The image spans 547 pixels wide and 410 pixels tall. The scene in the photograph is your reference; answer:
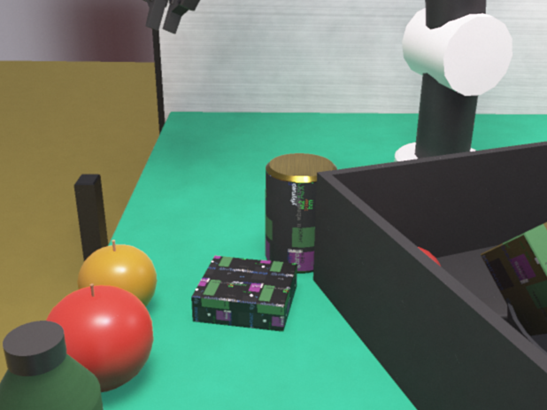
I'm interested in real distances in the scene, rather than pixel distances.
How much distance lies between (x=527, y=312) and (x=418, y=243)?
8.84 inches

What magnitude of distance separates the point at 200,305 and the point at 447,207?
280 millimetres

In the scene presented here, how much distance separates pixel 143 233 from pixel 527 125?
759 millimetres

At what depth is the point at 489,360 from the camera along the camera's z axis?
0.379 m

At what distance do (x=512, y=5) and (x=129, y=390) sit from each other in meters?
0.963

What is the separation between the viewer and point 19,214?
7.764 ft

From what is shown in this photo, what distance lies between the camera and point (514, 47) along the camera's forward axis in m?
1.137

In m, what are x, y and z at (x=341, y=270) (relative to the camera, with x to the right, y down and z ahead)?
(0.062, 0.060, 0.571)

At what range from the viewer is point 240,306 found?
559 millimetres

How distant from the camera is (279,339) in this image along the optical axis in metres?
0.553

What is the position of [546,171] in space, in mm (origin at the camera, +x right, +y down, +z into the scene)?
(307, -38, 685)

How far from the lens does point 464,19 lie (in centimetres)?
74.8

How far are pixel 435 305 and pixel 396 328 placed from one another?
0.067m

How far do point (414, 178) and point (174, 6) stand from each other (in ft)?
1.033

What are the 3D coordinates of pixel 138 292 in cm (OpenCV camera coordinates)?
(-11.8, 7.7, 55.5)

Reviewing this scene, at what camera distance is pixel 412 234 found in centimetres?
65.1

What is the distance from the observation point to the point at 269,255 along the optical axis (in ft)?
2.168

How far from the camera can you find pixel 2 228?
2.262 metres
